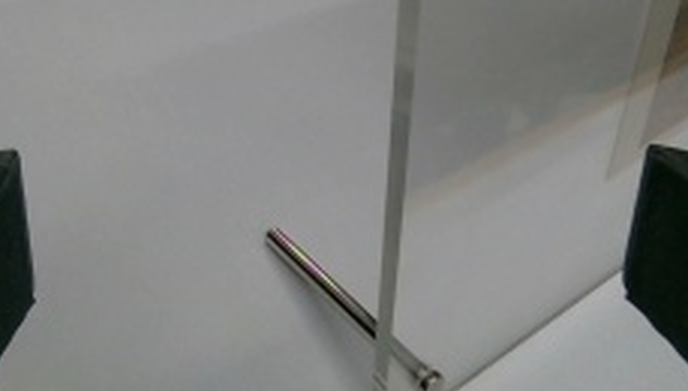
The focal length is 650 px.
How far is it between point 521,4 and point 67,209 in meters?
0.154

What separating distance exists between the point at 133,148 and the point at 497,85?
14.4cm

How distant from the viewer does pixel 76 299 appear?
0.186m

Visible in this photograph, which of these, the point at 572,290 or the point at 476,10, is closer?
the point at 476,10

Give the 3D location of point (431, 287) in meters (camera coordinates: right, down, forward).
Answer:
(0.019, 0.020, 0.153)

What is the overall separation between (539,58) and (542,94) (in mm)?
10

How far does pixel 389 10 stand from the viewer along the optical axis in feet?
1.039

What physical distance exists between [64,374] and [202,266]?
0.051 m

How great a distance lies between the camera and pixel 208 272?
20.0 centimetres

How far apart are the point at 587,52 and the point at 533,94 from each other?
0.018 m

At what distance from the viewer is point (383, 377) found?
162 millimetres

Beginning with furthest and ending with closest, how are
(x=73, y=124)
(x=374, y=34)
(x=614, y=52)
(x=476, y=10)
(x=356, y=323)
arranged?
(x=374, y=34), (x=73, y=124), (x=356, y=323), (x=614, y=52), (x=476, y=10)

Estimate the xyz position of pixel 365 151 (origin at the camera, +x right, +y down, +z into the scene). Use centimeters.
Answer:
(0.7, -1.7, 24.7)

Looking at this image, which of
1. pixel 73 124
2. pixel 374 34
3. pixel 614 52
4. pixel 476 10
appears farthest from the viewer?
pixel 374 34

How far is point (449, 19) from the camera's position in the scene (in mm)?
112

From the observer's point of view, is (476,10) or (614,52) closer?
(476,10)

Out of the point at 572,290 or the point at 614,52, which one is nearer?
the point at 614,52

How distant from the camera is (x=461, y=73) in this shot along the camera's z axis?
121 millimetres

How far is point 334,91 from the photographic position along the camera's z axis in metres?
0.269

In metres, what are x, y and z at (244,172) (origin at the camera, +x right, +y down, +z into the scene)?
(-0.035, -0.008, 0.230)

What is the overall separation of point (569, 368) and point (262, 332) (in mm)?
88

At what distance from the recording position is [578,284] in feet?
0.711

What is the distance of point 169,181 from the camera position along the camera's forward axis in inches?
8.70
